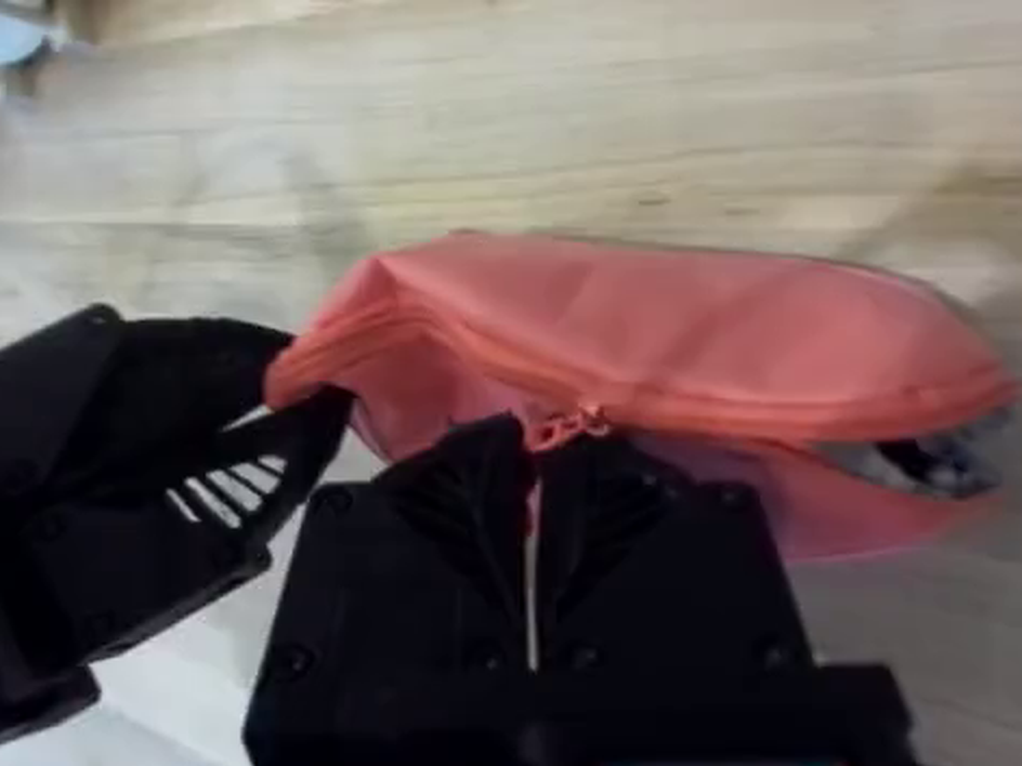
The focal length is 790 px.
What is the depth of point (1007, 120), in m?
0.218
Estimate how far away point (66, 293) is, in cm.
45.6
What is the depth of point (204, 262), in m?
0.393
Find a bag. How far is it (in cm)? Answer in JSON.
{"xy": [693, 345], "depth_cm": 20.2}
